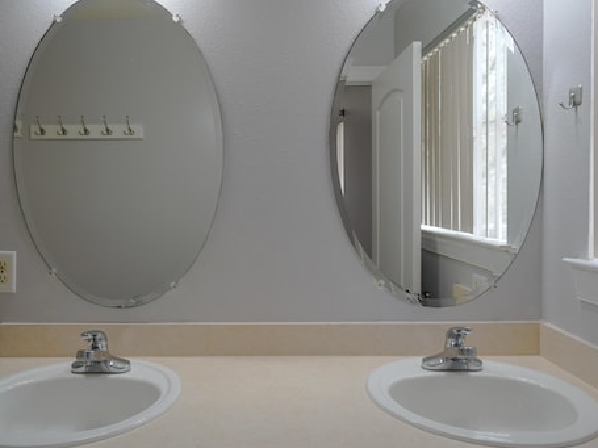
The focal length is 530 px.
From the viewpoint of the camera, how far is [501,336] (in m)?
1.47

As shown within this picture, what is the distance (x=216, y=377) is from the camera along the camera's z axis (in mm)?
1284

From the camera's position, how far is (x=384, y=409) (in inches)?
42.8

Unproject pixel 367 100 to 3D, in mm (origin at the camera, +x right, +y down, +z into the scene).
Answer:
(187, -340, 1470)

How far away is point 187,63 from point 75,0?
1.19ft

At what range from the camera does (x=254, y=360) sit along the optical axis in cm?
142

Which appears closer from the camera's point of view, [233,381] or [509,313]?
[233,381]

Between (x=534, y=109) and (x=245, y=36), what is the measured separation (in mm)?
820

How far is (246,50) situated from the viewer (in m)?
1.47

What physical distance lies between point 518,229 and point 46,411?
1321mm

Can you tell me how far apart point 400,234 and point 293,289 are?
0.34 m

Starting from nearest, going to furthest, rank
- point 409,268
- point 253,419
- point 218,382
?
point 253,419
point 218,382
point 409,268

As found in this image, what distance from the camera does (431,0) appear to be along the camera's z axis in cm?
149

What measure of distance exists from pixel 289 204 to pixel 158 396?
2.00 ft

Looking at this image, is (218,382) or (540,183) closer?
(218,382)

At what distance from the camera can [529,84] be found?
4.85 ft

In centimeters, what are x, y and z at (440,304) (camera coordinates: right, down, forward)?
(39, 22, 148)

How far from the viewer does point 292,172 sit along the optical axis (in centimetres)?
147

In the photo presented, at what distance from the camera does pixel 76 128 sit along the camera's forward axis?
145cm

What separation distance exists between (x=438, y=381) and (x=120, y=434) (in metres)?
0.76

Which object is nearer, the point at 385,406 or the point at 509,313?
the point at 385,406

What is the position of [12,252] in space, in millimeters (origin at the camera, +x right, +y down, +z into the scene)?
(-802, 81, 1441)

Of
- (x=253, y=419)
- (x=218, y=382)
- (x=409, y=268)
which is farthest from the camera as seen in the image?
(x=409, y=268)
